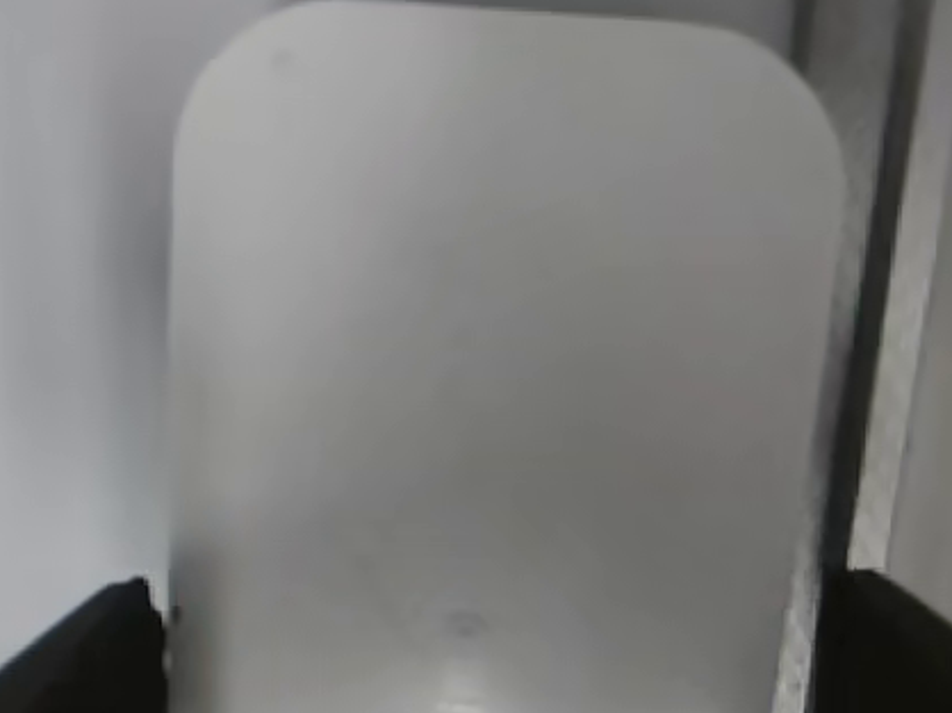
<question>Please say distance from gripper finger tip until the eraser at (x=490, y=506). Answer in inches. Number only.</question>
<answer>0.7</answer>
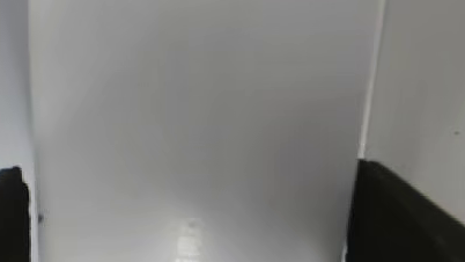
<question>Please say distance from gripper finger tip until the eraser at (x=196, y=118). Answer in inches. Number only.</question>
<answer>1.0</answer>
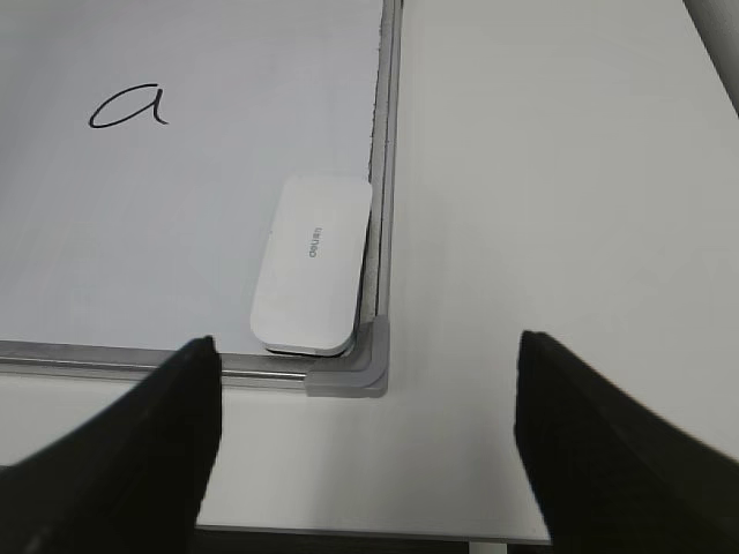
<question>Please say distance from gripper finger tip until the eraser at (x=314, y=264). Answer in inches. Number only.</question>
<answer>8.8</answer>
